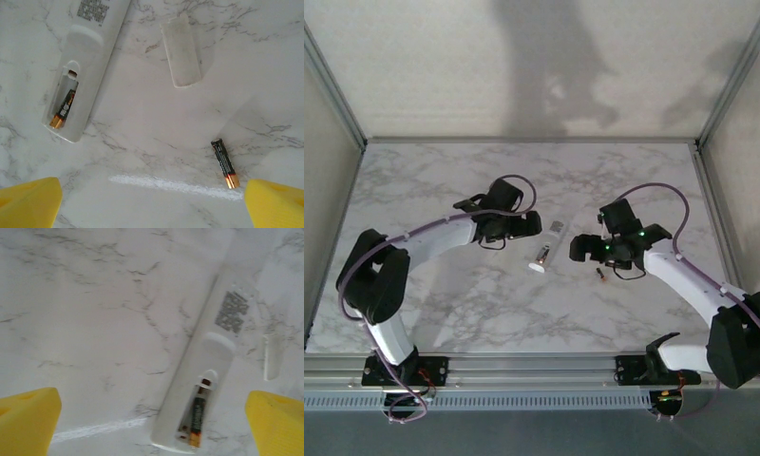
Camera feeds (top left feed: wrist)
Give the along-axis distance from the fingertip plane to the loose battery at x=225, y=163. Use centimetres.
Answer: I'd say 5.8 cm.
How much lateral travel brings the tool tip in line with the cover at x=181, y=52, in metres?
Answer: Something like 0.024 m right.
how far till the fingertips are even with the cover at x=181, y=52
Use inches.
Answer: The cover at x=181, y=52 is 4.0 in ahead.
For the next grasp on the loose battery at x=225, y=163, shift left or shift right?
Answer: Pretty sure it's right.
